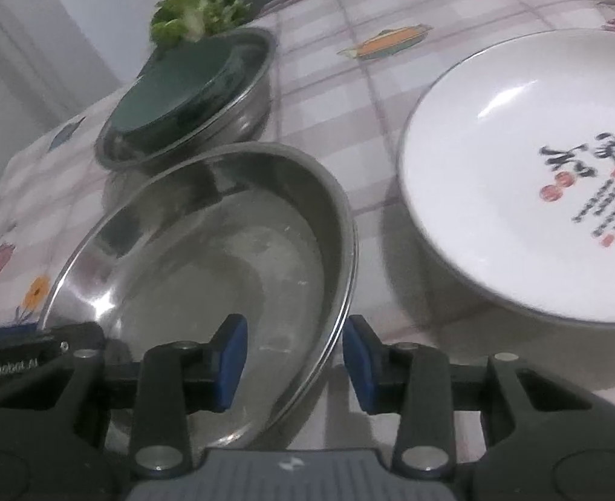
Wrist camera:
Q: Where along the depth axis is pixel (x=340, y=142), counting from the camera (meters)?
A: Relative to the camera, pixel (x=340, y=142) sits at a depth of 0.283 m.
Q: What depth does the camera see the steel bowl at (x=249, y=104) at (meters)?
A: In camera coordinates, the steel bowl at (x=249, y=104) has a depth of 0.296 m.
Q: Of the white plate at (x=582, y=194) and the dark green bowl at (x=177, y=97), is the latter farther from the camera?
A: yes
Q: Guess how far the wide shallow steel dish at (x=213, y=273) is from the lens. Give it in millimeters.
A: From where the picture was taken, the wide shallow steel dish at (x=213, y=273) is about 221 mm away.
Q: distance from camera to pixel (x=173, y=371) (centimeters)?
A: Pixel (x=173, y=371) lies at roughly 8.4 cm from the camera.
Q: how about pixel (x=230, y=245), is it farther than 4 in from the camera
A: yes
